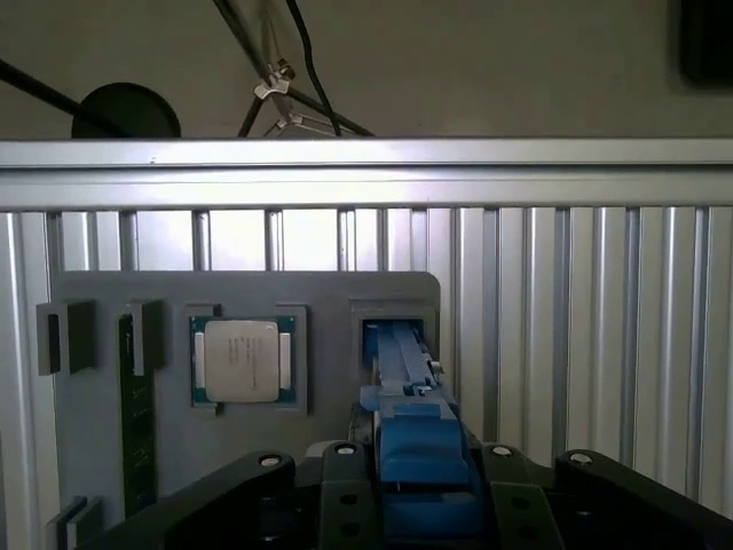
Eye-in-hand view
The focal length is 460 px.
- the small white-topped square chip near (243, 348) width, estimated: 4 cm.
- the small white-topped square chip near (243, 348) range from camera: 22 cm.
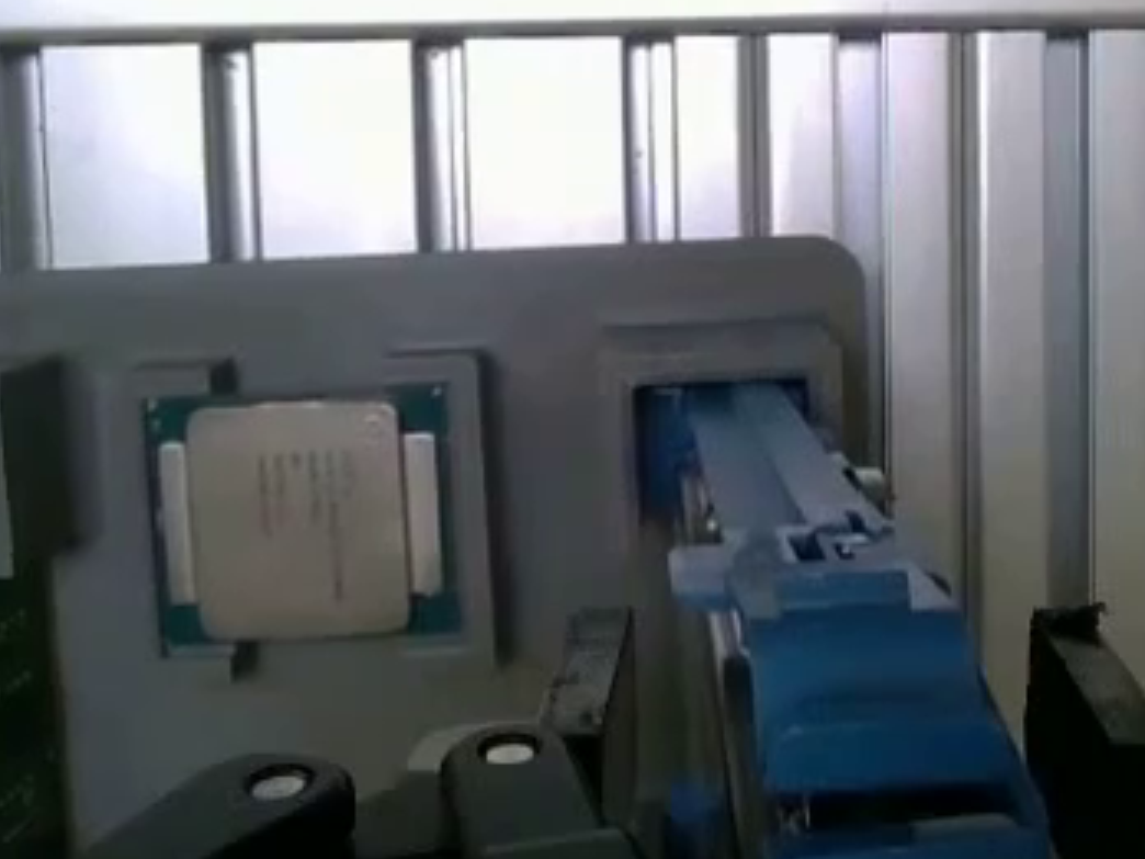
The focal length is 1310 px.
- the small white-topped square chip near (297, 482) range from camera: 23 cm.
